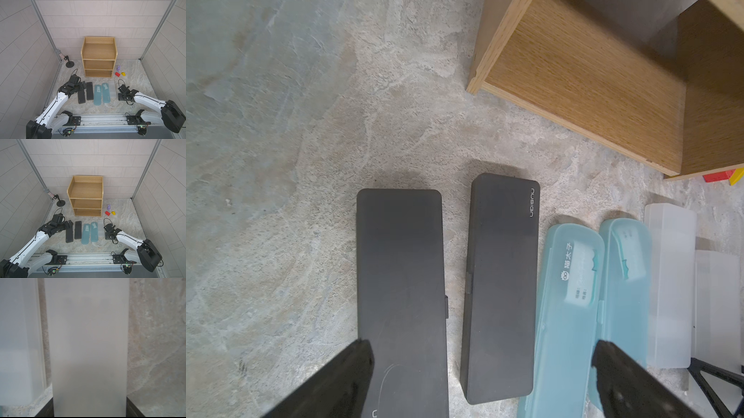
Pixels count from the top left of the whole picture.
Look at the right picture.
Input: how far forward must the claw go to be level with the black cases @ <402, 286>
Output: 0.087 m in the pointing direction.
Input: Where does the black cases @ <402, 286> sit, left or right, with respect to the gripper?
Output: The answer is left.
